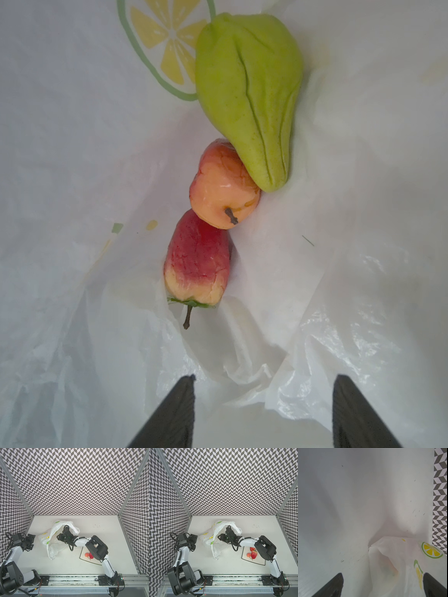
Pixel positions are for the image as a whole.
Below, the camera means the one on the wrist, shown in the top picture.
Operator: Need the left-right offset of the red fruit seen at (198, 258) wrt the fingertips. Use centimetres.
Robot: left 2.6 cm
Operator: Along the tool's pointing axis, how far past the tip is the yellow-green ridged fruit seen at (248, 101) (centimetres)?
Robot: 9.3 cm
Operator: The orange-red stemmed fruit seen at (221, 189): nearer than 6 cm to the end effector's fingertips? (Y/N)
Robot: N
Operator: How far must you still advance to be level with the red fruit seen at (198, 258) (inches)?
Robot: 3.7 in
